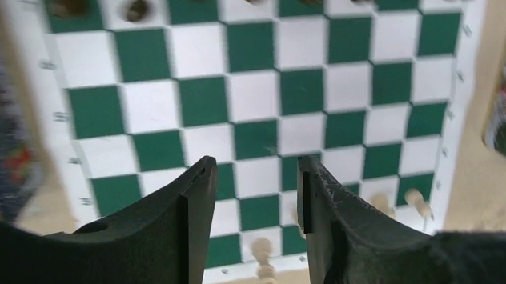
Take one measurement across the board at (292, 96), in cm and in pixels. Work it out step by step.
Real size: about 33.7 cm
Edges: (34, 96), (470, 96)
Size in pixels = 470 - 34 = 436 px
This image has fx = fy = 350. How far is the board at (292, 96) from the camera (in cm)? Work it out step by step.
Depth = focal length * real size / size in pixels = 350 * 33.7 / 436 = 27.1 cm
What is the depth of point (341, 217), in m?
0.08
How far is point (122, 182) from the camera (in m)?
0.27
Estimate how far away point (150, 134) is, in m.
0.26
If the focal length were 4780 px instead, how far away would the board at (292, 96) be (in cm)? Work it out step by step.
Depth = focal length * real size / size in pixels = 4780 * 33.7 / 436 = 369.5 cm
